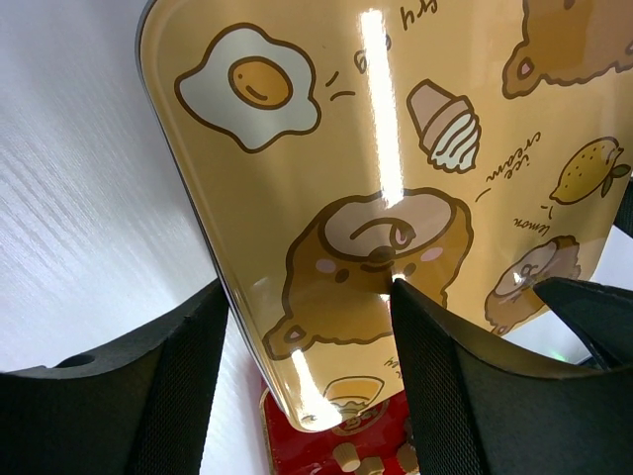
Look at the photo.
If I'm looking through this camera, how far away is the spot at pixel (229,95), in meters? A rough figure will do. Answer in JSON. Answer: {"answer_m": 0.09}
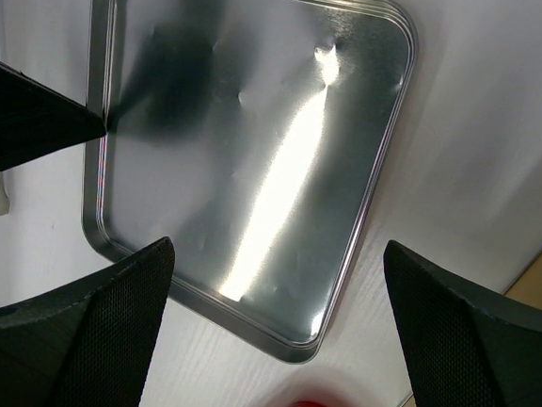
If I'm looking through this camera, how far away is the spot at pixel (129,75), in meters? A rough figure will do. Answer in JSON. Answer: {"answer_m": 0.22}
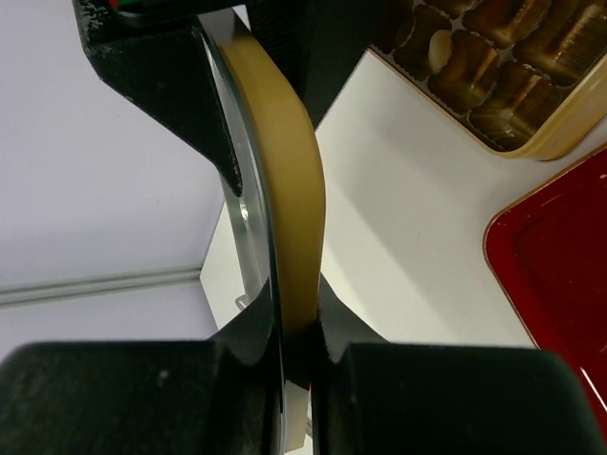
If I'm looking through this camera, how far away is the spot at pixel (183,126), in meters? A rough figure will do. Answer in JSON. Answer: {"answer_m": 0.10}
